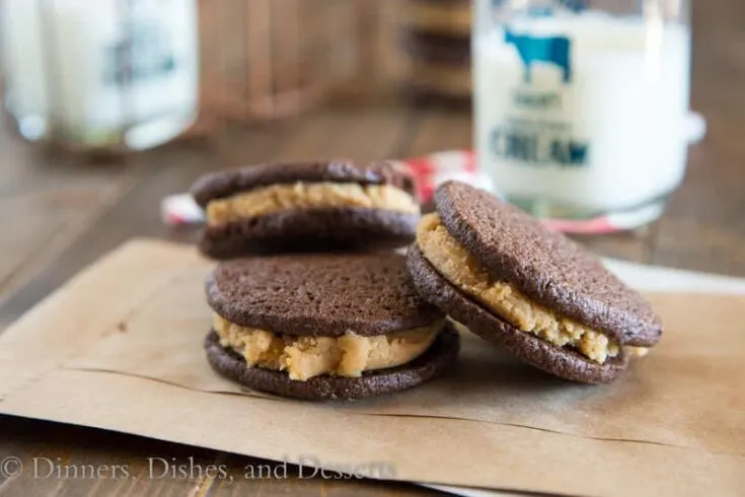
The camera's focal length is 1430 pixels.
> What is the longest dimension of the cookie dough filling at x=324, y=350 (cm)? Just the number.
5.1
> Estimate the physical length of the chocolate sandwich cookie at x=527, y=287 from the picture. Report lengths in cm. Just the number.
6.3
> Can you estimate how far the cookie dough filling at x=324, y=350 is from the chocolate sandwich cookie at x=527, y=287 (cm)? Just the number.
5.2
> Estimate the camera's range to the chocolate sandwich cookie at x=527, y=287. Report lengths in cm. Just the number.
34.2
